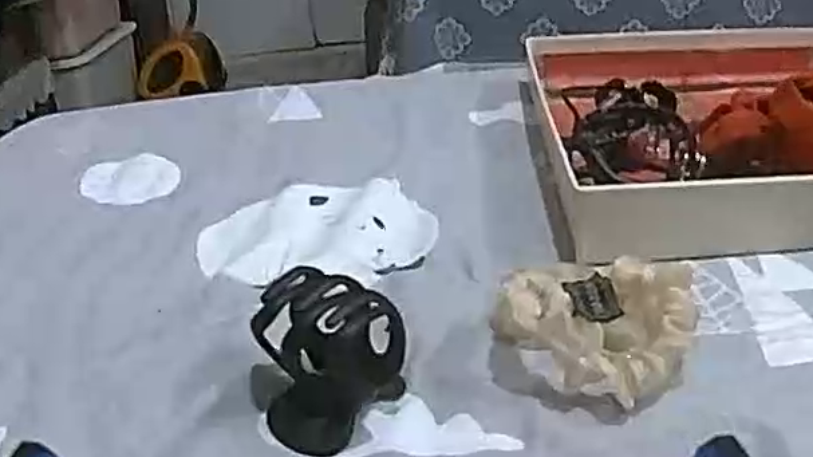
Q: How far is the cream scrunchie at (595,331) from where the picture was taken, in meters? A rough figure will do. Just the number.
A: 0.25
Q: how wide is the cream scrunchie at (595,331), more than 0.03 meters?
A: Yes
